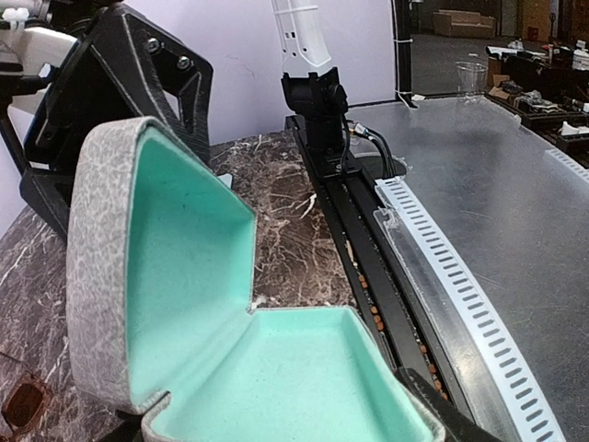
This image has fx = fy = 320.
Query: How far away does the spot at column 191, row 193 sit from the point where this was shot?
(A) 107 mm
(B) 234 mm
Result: (A)
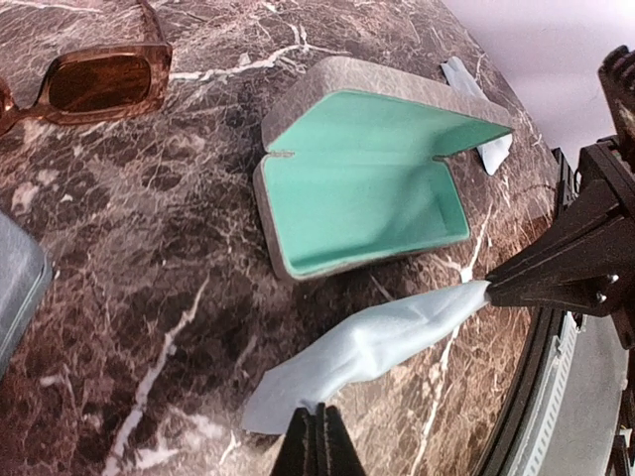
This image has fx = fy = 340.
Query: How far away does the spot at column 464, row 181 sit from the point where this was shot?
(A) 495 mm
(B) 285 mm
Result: (B)
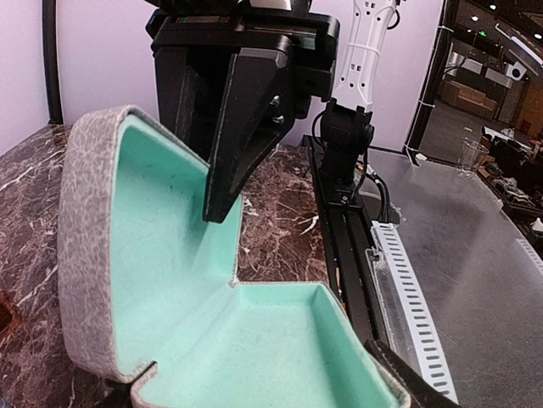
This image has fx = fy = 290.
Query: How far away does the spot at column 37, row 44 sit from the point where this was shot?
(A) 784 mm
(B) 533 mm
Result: (B)
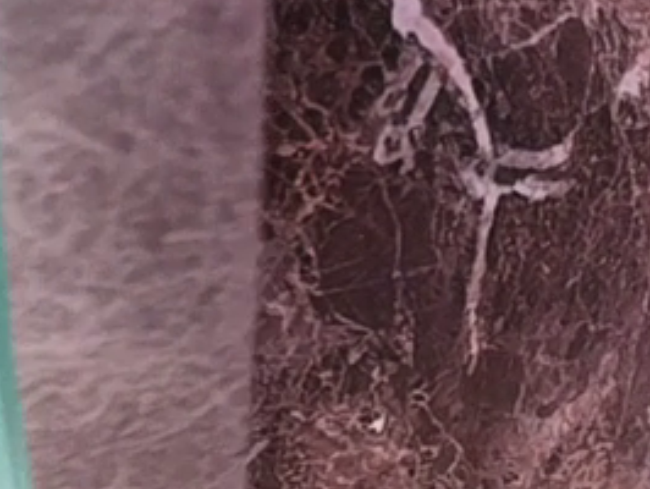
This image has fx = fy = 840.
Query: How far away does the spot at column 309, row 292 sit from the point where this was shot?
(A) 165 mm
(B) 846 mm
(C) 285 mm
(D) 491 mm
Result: (A)
